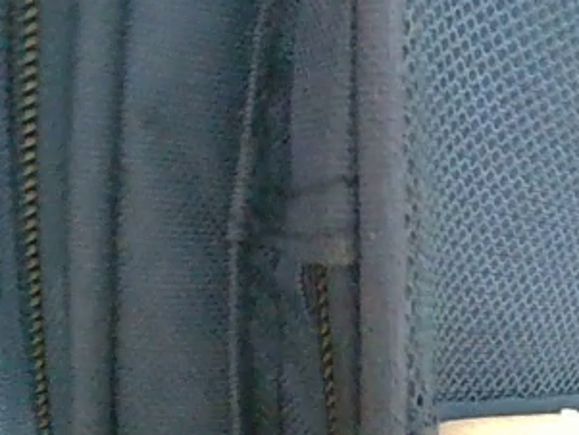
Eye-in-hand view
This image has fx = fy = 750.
Looking through the camera, the spot at x=260, y=228 is about 3.7 inches away.
The distance between the lens and the spot at x=514, y=337 is 4.3 inches.
In terms of distance to the camera, between the spot at x=135, y=68 and the spot at x=391, y=380 the larger belongs to the spot at x=135, y=68.
